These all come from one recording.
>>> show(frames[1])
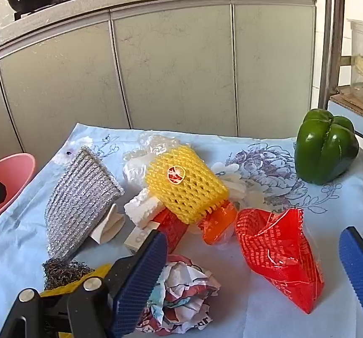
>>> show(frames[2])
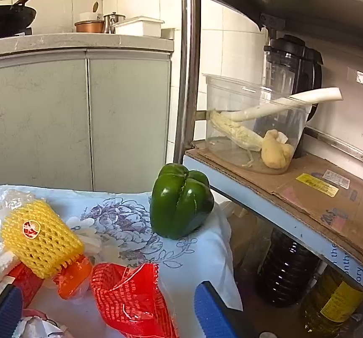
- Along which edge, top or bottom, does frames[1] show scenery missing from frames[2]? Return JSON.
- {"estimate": "bottom"}
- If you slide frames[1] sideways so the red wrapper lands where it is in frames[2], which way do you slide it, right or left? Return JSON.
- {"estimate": "left"}
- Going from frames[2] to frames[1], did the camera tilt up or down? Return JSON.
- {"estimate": "down"}
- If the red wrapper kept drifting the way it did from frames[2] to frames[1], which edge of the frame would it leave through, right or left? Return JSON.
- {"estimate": "right"}
